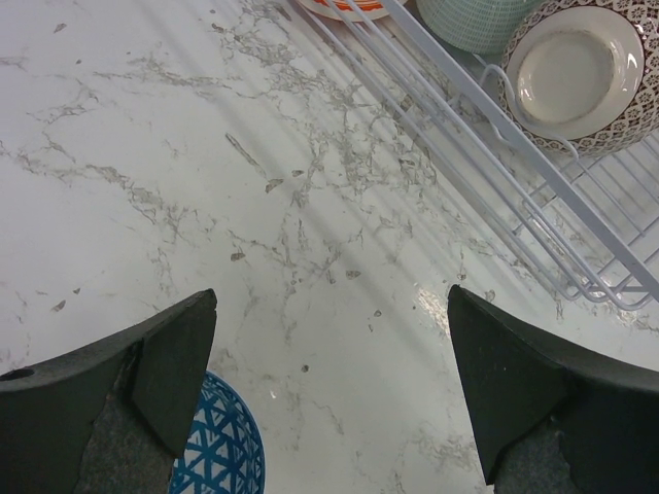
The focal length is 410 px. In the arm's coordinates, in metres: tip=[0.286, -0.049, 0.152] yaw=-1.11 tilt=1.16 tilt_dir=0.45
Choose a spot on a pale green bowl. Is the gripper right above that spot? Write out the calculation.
Pale green bowl: pixel (479, 26)
Going straight down, the gripper lands at: (328, 329)
Gap right in the picture ≈ 0.119 m
Gap up in the picture ≈ 0.230 m
Picture right, in the arm's axes = (cos(yaw), sin(yaw)) = (cos(-1.11), sin(-1.11)) = (0.445, -0.896)
Picture up, in the arm's axes = (-sin(yaw), cos(yaw)) = (0.896, 0.445)
Move = gap right · picture right + gap up · picture up = 0.119 · (0.445, -0.896) + 0.230 · (0.896, 0.445) = (0.259, -0.004) m
New position = tip + move = (0.286, -0.049) + (0.259, -0.004) = (0.545, -0.053) m
Distance to move = √(0.259² + (-0.004)²) = 0.259 m
Lined up (within 0.02 m)? 0.259 ≥ 0.02, so no
